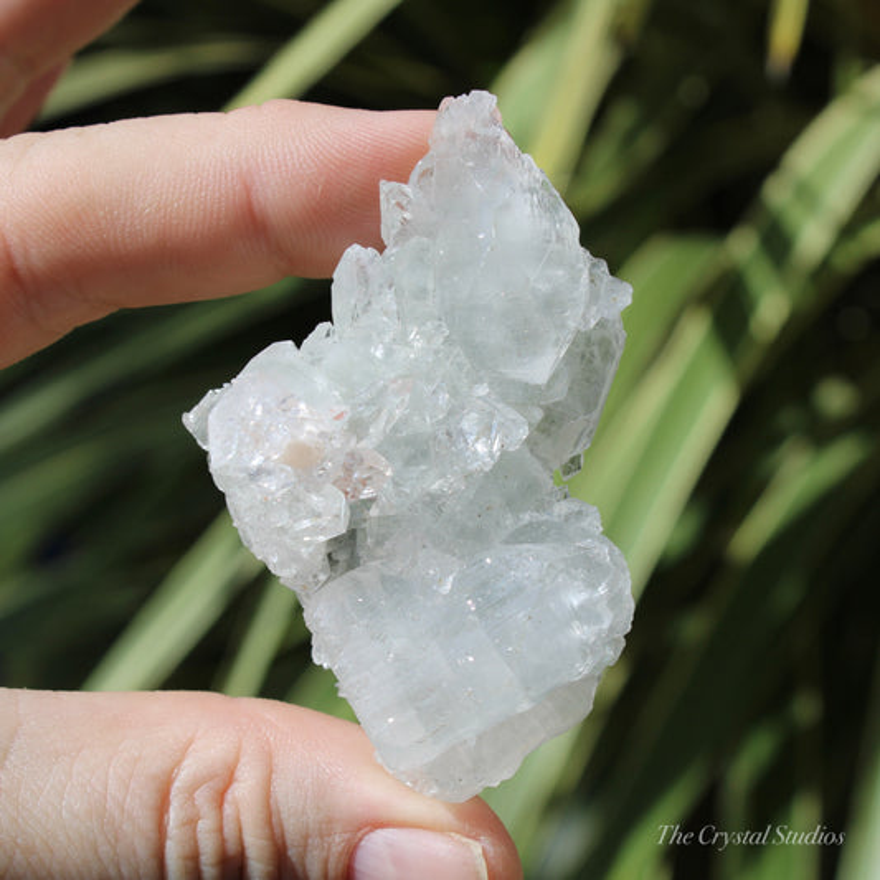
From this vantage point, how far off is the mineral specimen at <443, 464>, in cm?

about 13.7 cm

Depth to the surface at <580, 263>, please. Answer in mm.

about 139 mm

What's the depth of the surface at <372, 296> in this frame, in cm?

about 14.0 cm

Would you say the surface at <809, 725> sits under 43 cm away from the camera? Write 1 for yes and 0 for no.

1

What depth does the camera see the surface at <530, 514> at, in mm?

about 144 mm

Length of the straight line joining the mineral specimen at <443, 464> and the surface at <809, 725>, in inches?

about 3.6 in

